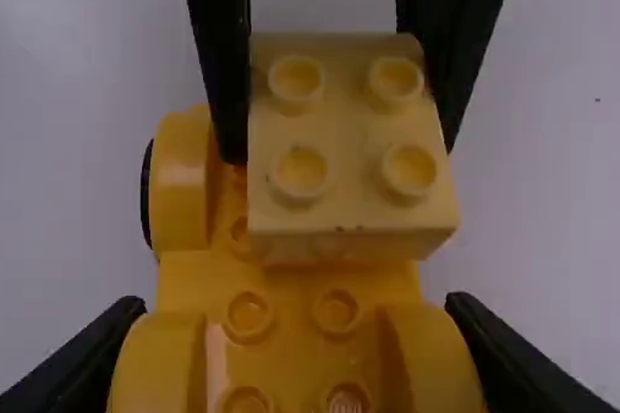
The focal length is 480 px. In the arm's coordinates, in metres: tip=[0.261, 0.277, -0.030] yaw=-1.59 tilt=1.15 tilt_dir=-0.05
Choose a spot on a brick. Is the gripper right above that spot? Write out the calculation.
Brick: pixel (352, 142)
Spot straight below the gripper: (302, 323)
Error right in the picture ≈ 0.007 m
Error up in the picture ≈ 0.015 m
Picture right, in the arm's axes = (cos(yaw), sin(yaw)) = (cos(-1.59), sin(-1.59)) = (-0.019, -1.000)
Picture up, in the arm's axes = (-sin(yaw), cos(yaw)) = (1.000, -0.019)
Move = error right · picture right + error up · picture up = 0.007 · (-0.019, -1.000) + 0.015 · (1.000, -0.019) = (0.015, -0.007) m
Goal = tip + move = (0.261, 0.277) + (0.015, -0.007) = (0.276, 0.270) m
Distance to move = √(0.015² + (-0.007)²) = 0.017 m
Lined up (within 0.02 m)? 0.017 < 0.02, so yes
